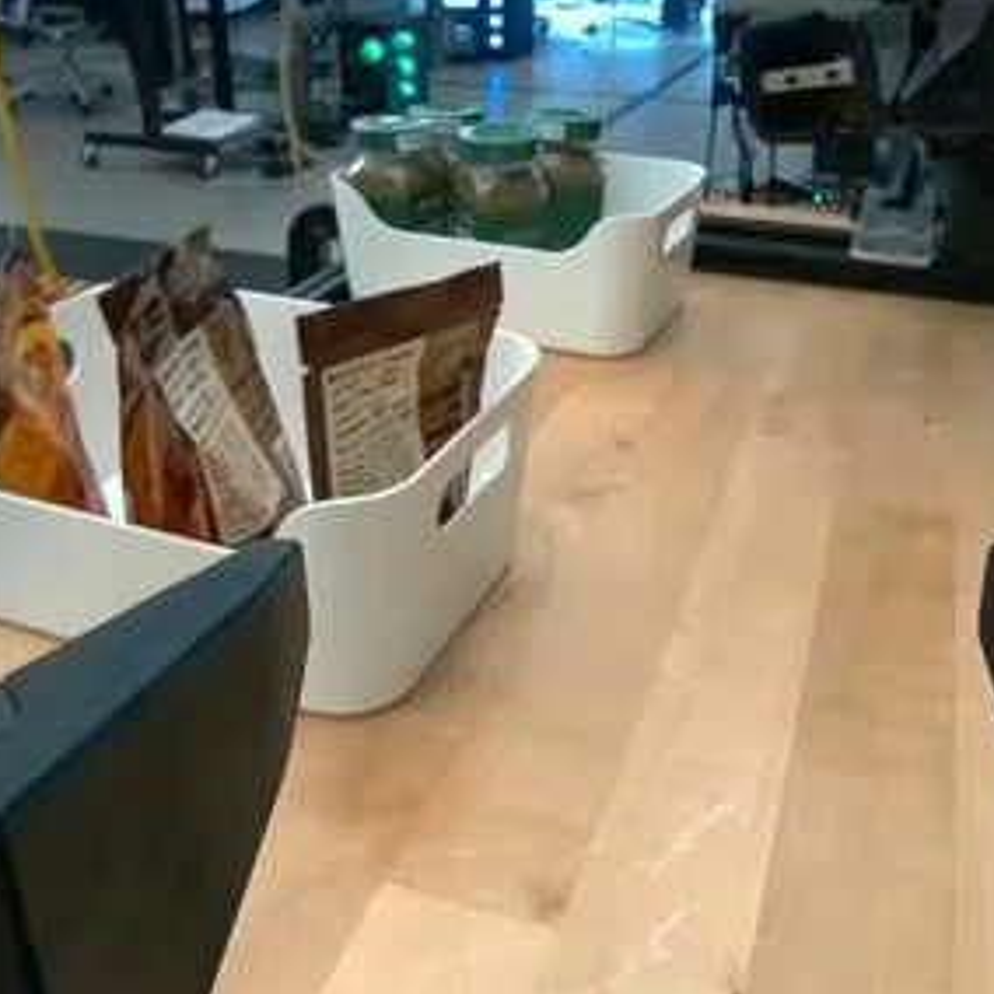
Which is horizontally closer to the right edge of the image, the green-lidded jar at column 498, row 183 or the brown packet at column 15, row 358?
The green-lidded jar.
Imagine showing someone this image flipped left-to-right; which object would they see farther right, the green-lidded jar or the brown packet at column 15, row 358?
The brown packet.
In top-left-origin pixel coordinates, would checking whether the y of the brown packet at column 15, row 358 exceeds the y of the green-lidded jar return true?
Yes.
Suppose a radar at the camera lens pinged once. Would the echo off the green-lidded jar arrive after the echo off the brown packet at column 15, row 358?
Yes.
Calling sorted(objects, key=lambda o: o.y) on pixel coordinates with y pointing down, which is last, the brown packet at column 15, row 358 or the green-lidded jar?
The brown packet.
